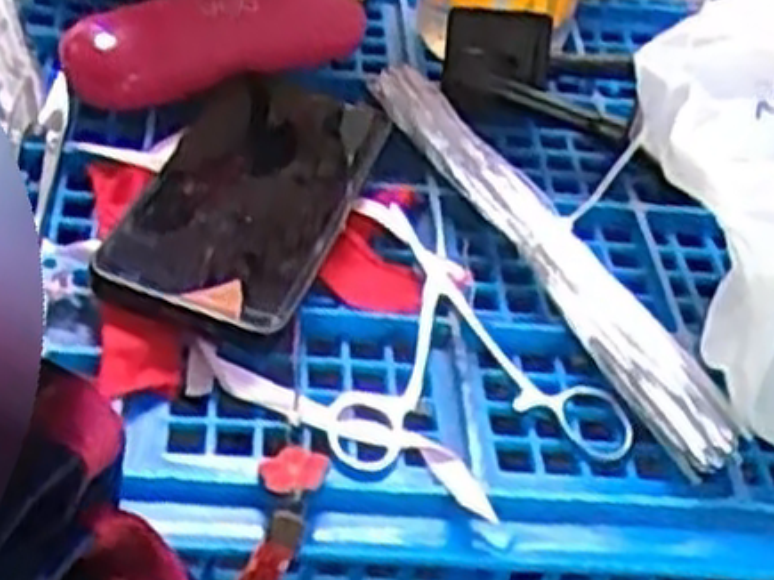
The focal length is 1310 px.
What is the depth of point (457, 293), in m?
0.507
